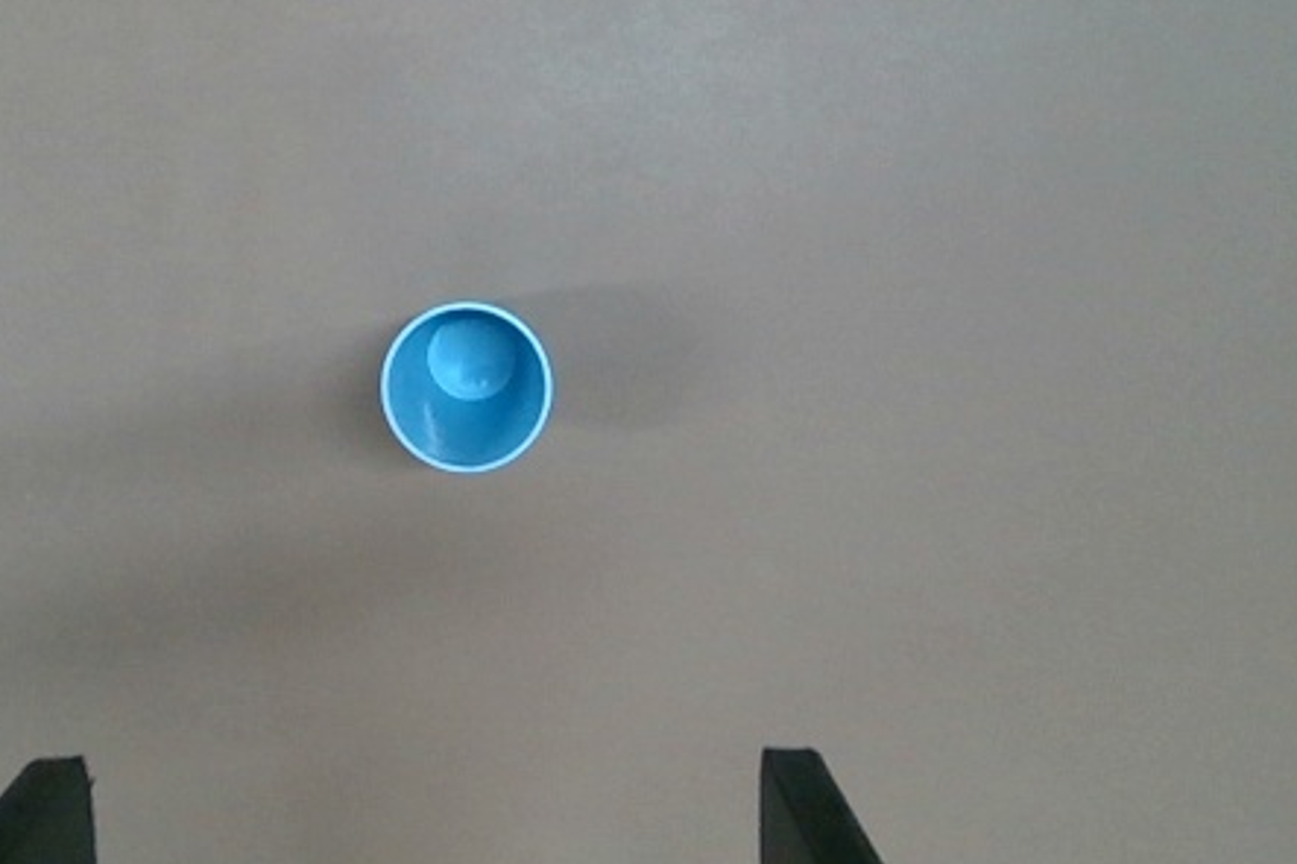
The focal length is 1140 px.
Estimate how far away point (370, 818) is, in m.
0.66
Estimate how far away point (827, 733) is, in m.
0.65
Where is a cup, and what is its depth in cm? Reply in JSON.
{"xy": [466, 385], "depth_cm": 61.0}
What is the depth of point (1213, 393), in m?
0.61
